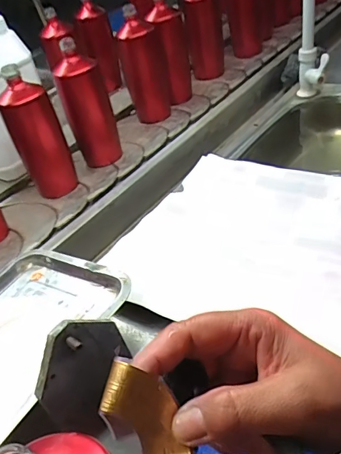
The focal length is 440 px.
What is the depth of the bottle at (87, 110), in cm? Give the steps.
Endpoints: (64, 38), (108, 165)
Real size ≈ 24.3 cm
Apparent size = √((108 - 64)² + (165 - 38)²) = 134 px
Distance = focal length × real size / apparent size = 440 × 24.3 / 134 = 79.8 cm
